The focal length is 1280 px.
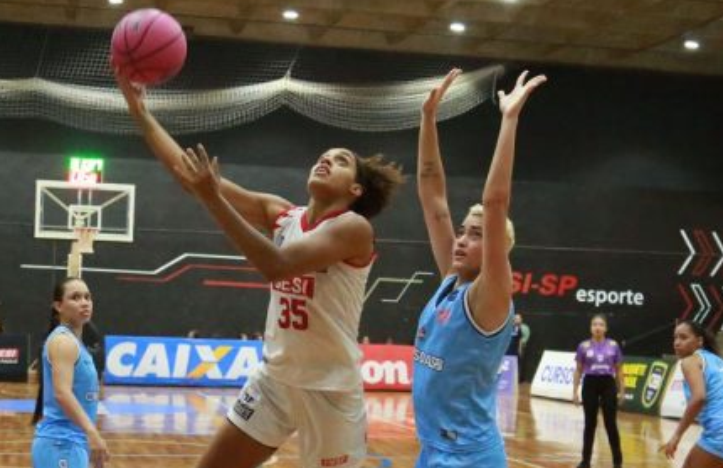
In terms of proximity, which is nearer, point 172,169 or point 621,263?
point 172,169

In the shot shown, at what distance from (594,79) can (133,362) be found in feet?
42.6

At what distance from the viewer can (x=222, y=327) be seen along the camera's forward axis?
28009 mm

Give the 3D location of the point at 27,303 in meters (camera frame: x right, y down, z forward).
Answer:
(-7.05, 1.48, 27.11)

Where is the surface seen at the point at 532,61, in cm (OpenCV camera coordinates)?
(389, -392, 2924)

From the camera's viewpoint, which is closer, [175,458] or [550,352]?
[175,458]

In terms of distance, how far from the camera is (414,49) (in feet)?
94.0

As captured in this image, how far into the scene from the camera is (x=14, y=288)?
27090 mm

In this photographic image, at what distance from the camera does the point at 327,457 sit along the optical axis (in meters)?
4.66

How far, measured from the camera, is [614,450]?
13.6 metres

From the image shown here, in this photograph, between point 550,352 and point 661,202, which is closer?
point 550,352

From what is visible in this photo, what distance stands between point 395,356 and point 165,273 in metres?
5.82

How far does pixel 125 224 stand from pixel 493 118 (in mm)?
8643

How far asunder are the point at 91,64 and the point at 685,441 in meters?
14.4

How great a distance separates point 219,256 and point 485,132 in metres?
6.75

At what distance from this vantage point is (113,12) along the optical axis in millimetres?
26096

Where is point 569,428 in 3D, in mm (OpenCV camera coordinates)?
(3049, 2849, 18560)

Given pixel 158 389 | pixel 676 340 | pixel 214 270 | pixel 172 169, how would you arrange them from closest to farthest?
pixel 172 169 → pixel 676 340 → pixel 158 389 → pixel 214 270

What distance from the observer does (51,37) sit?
27240 millimetres

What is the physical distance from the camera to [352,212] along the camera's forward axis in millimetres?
4520

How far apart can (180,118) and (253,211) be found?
2201 centimetres

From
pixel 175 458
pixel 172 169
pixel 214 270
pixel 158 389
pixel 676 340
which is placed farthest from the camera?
pixel 214 270

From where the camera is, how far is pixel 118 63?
4.59 m
